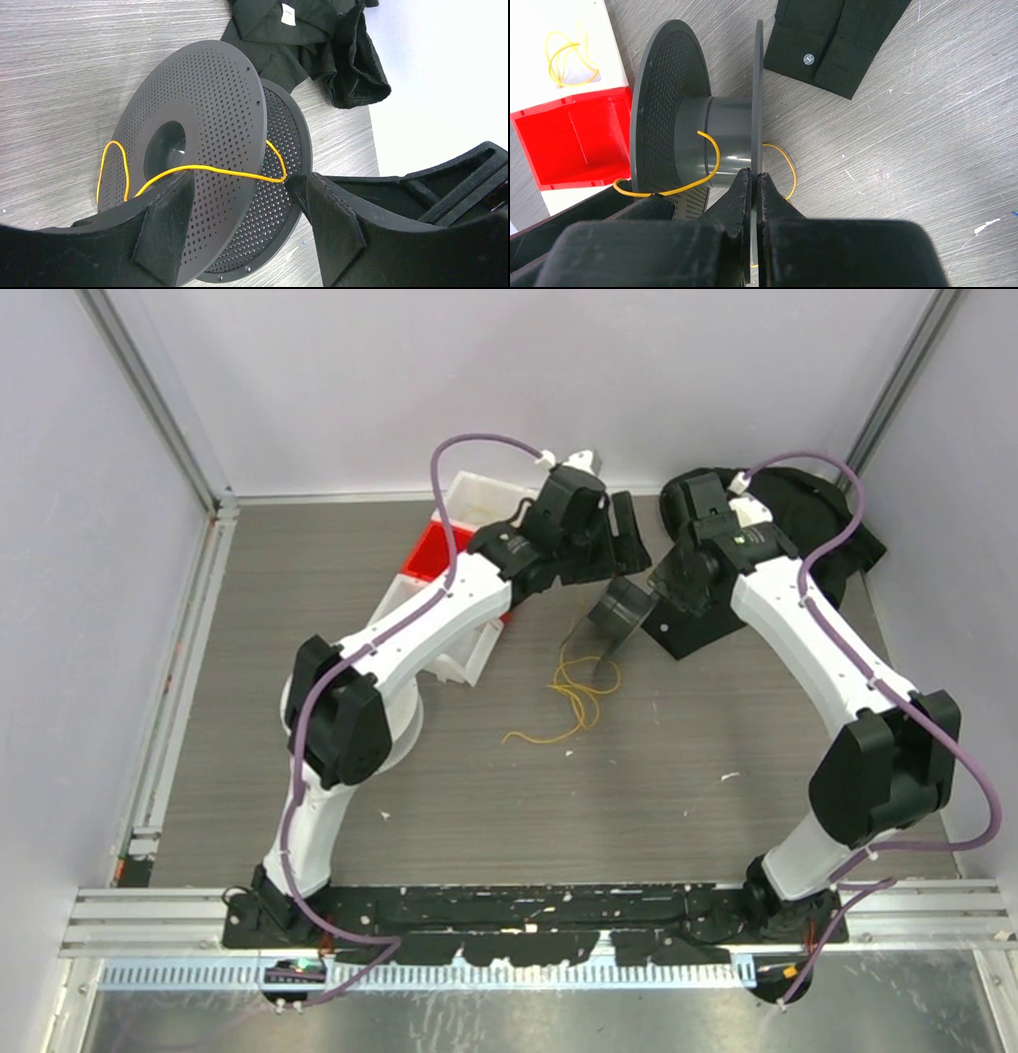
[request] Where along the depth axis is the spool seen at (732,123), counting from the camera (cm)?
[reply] 21
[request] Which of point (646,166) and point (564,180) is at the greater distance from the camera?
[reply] point (564,180)
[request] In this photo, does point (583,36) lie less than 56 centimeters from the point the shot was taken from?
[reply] Yes.
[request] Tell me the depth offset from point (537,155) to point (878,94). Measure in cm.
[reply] -11
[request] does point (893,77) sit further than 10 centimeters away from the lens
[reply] Yes.
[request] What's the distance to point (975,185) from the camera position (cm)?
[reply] 27
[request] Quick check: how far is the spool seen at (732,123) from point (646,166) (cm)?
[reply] 7
